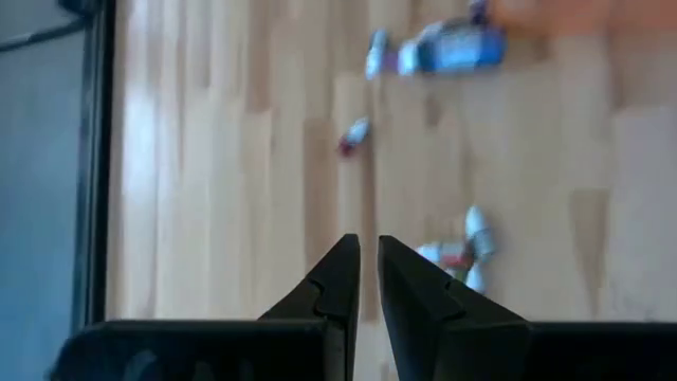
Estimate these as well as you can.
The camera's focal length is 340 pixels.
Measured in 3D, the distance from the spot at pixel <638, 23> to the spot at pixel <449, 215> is 0.232 metres.
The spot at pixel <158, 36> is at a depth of 0.494 metres.
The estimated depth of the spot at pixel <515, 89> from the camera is 0.334 metres.
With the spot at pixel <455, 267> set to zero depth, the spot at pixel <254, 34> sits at 0.110 metres.
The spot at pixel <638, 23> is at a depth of 0.295 metres.
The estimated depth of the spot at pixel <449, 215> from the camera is 0.346 metres.
